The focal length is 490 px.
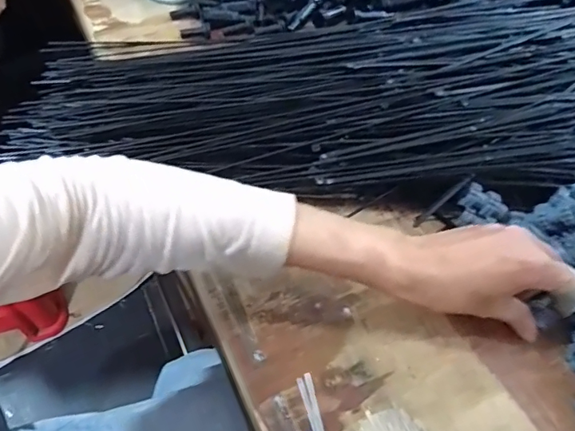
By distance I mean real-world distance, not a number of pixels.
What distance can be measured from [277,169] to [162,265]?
14.7 cm

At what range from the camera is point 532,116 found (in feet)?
1.522

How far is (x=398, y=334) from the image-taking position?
40.4cm

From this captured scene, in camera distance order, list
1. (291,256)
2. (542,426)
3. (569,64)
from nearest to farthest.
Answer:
(291,256)
(542,426)
(569,64)

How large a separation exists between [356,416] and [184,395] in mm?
159

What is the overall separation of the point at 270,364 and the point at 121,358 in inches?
31.74

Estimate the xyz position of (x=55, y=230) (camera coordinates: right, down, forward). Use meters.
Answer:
(-0.146, 0.009, 0.295)

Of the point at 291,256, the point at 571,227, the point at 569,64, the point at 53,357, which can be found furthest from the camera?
the point at 53,357

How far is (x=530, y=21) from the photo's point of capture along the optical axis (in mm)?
543

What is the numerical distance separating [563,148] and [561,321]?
154 millimetres

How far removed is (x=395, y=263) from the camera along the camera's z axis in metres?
0.347

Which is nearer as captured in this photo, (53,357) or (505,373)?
(505,373)

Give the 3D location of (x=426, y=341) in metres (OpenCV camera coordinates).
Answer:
(0.108, 0.098, 0.404)

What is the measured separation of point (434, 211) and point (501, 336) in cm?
11.4

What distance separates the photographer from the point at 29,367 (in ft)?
3.424

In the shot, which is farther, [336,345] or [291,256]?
[336,345]

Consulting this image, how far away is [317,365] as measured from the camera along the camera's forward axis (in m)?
0.383

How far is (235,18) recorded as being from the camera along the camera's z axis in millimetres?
589

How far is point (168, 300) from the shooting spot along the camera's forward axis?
114.1 centimetres

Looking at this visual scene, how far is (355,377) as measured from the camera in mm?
381

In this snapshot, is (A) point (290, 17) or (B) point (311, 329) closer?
(B) point (311, 329)

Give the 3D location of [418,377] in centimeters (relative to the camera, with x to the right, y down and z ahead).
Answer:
(9.7, 12.2, 38.7)

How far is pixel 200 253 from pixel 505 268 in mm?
209
